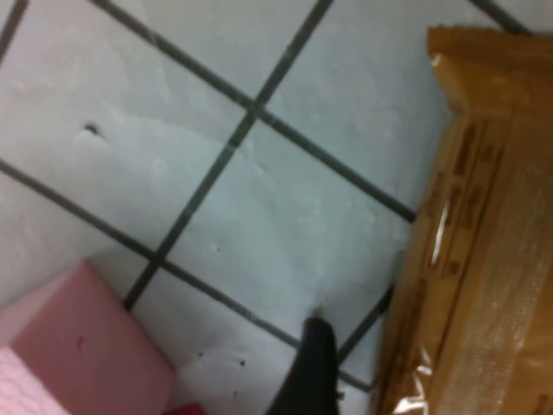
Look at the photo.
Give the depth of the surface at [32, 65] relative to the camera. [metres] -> 0.105
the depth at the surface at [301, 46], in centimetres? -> 10.3
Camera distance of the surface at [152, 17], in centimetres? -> 10.4
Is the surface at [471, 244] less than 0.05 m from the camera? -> no
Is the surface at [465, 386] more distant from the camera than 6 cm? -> yes
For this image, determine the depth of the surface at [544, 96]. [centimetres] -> 9.3
